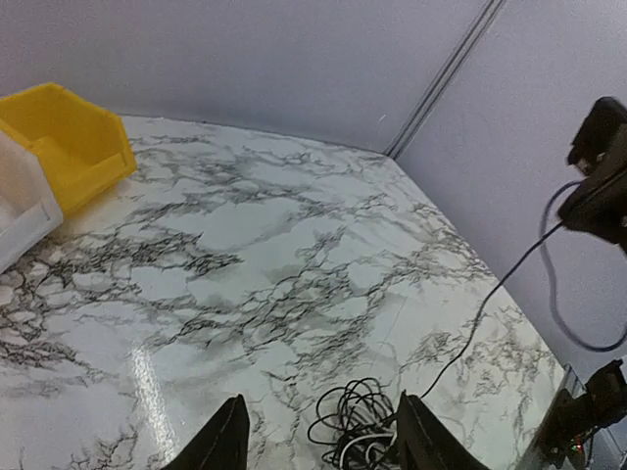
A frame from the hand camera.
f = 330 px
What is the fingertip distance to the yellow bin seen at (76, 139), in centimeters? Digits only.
42.9
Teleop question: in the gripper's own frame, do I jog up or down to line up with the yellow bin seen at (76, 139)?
up
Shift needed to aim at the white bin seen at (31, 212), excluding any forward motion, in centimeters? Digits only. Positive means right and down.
(-25.5, -2.1)
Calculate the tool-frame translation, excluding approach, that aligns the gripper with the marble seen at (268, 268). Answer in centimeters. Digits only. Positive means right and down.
(-5.9, 9.6)
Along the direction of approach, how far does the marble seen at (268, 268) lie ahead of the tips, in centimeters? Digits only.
26.4
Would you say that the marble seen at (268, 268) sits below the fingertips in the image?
no
